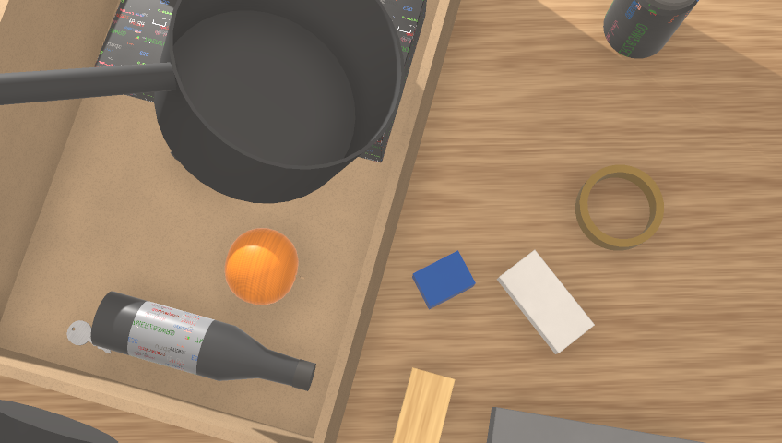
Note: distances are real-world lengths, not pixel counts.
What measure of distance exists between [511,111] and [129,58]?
42.6 cm

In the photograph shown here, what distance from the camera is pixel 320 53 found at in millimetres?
861

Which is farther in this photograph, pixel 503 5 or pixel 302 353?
pixel 503 5

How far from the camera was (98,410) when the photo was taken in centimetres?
95.1

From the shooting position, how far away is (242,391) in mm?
952

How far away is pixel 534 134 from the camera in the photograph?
3.330ft

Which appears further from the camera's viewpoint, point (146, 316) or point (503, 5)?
point (503, 5)

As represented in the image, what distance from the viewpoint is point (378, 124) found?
776mm

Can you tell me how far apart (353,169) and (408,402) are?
0.269 m

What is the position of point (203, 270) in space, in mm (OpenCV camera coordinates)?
(-209, 55, 979)

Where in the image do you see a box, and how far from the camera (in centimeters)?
(545,302), 95.3 centimeters

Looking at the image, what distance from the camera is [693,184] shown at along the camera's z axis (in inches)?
39.51

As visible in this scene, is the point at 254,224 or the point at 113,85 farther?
the point at 254,224

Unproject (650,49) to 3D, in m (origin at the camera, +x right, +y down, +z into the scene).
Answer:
(0.296, -0.196, 1.002)

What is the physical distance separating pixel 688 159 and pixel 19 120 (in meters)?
0.727

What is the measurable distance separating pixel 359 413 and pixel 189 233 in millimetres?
274

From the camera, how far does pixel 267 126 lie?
0.821 metres

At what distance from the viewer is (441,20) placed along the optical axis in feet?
2.648

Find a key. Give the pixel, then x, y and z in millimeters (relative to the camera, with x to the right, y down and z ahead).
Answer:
(81, 334), at (-338, 123, 961)
